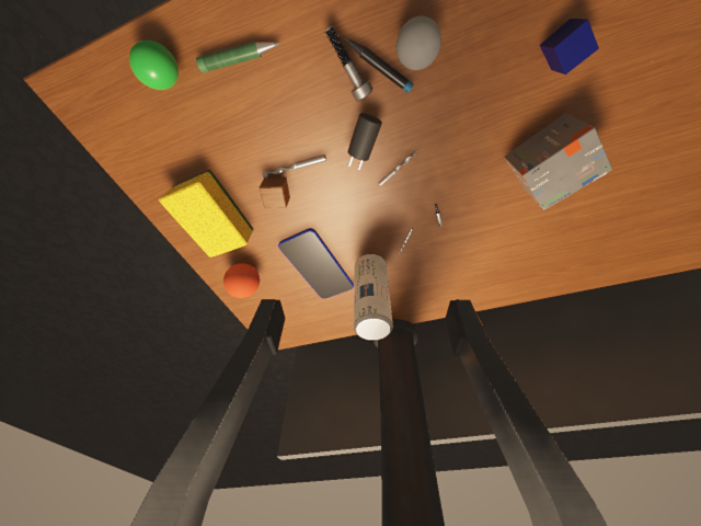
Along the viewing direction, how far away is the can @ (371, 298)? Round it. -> 41 cm
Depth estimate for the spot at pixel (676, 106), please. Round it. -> 34 cm
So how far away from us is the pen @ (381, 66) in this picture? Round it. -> 32 cm
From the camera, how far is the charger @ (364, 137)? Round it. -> 35 cm
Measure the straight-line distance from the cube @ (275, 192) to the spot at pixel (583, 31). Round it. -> 35 cm
